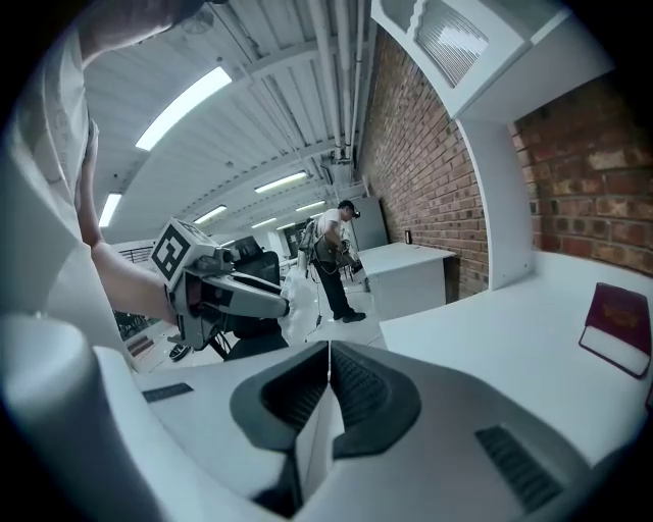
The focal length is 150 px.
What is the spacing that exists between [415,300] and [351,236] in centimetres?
164.7

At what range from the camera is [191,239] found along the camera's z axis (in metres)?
0.137

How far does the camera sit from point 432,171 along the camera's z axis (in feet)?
2.852

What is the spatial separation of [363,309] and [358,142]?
114.29 inches

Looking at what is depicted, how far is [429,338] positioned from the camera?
0.909 ft

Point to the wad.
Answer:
(293, 306)

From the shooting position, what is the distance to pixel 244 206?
3717 mm

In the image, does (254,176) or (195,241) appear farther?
(254,176)

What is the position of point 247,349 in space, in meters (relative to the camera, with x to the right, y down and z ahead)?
(-0.535, 0.586, 0.879)

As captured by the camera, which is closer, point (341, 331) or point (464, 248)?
point (464, 248)

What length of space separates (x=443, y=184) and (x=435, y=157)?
0.186 m

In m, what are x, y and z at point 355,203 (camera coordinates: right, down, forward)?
(0.435, -0.908, 2.307)

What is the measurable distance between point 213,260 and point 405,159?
62.83 inches

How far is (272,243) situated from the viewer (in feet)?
11.895

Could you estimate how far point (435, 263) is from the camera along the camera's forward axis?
0.879 m

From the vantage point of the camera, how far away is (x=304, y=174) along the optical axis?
9.867ft

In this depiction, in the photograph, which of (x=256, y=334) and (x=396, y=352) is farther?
(x=256, y=334)

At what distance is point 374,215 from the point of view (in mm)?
2315
